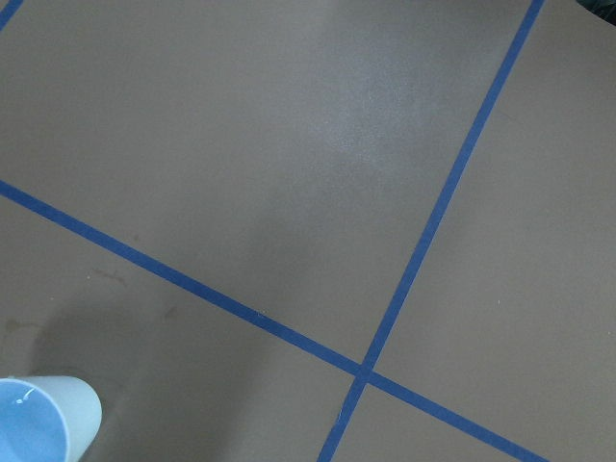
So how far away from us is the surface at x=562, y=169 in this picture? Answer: 39.3 centimetres
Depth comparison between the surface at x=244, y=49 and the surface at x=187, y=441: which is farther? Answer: the surface at x=244, y=49
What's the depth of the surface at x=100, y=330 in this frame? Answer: 33.6 centimetres
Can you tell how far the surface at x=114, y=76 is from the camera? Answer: 36.8 centimetres
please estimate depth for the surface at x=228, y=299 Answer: 34.8 centimetres
